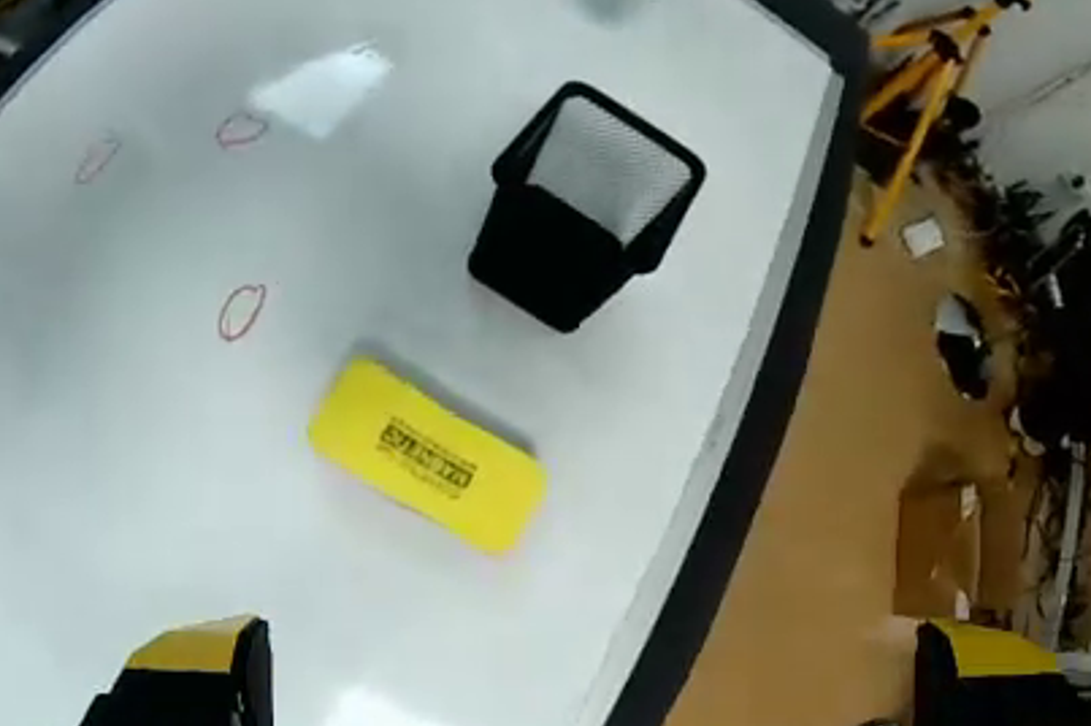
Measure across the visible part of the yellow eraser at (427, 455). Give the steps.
Physical size: about 4.6 cm
Opposite edges: (401, 500), (453, 415)
Apparent size = sqrt((453 - 401)^2 + (500 - 415)^2) = 100 px
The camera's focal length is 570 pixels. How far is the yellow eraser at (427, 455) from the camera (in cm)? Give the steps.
Depth = focal length * physical size / apparent size = 570 * 4.6 / 100 = 26.2 cm
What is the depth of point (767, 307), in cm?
37.2
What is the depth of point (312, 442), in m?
0.235
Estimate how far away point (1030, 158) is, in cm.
186.5
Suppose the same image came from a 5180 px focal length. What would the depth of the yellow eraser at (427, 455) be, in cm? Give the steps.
Depth = focal length * physical size / apparent size = 5180 * 4.6 / 100 = 238.3 cm
